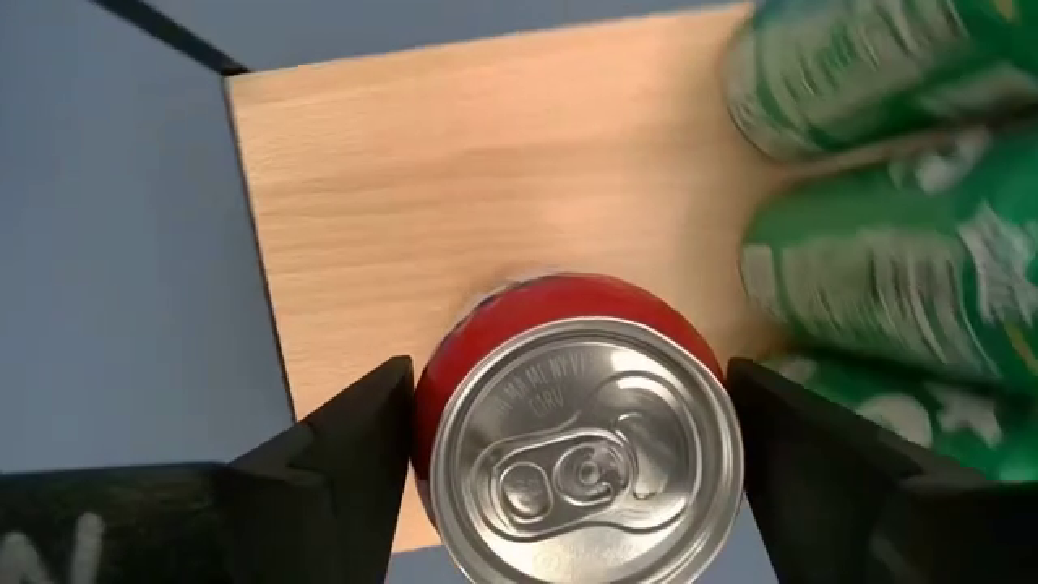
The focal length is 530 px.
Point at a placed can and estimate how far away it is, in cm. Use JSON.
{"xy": [578, 443], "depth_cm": 8.6}
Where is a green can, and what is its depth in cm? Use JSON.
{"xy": [855, 72], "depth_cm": 13.5}
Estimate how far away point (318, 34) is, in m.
0.231
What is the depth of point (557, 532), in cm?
8.6
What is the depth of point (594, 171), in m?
0.200
